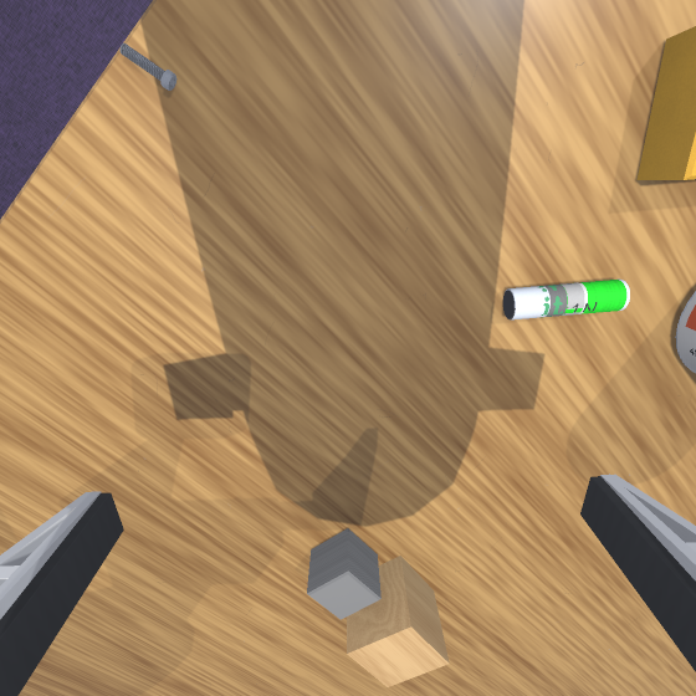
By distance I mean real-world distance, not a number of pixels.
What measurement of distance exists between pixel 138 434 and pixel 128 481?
0.04 meters

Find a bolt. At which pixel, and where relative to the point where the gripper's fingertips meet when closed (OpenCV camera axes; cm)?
(149, 67), offset (-7.3, -13.6, 5.5)

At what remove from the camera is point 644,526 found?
68 millimetres

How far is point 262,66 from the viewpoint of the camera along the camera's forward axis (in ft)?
0.47

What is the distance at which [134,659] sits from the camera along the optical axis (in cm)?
29.4

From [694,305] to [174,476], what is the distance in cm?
28.1

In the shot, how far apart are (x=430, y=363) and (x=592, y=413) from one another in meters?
0.10

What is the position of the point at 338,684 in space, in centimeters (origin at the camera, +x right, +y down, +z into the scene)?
(-0.8, 27.6, 31.0)

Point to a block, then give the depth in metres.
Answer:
[343, 574], 0.212 metres

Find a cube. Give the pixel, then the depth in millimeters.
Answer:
(398,628), 213 millimeters

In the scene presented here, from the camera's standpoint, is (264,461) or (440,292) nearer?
(440,292)

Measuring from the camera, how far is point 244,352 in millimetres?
189

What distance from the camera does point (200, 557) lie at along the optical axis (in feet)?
0.82

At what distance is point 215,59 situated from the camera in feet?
0.46

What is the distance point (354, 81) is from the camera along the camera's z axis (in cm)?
14.4

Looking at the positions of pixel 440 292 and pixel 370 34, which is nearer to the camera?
pixel 370 34

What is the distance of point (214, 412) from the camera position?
0.20m

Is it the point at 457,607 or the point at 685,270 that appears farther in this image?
the point at 457,607

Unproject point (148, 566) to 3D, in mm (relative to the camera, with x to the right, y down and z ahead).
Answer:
(-133, 146, 252)

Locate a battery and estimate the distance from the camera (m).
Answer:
[566,300], 0.165 m

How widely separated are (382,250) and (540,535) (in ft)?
0.69
